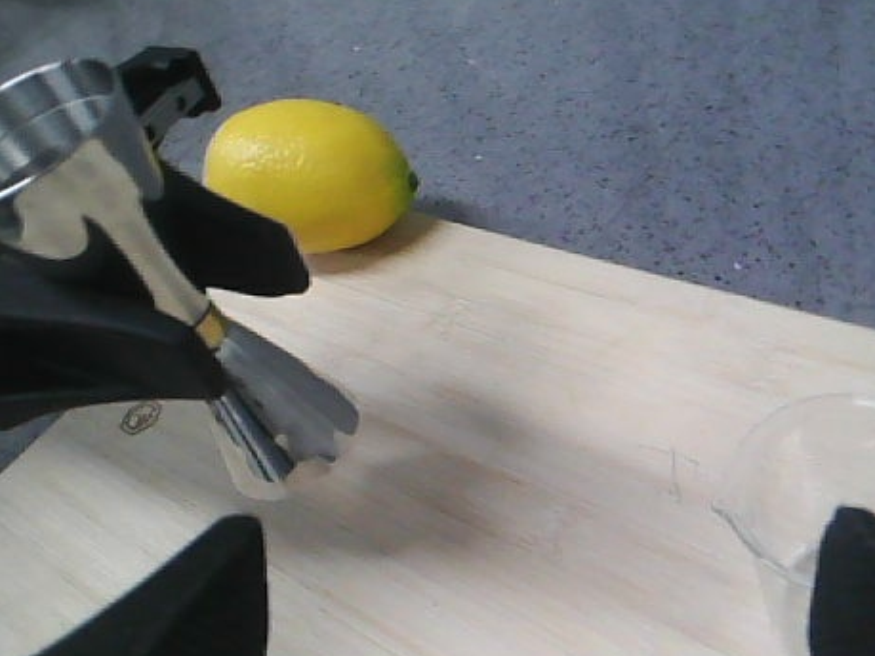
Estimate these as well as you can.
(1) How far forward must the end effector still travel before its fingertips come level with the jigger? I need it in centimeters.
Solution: 11.2
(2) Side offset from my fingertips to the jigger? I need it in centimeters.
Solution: 10.7 left
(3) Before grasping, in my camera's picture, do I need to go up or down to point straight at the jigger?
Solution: up
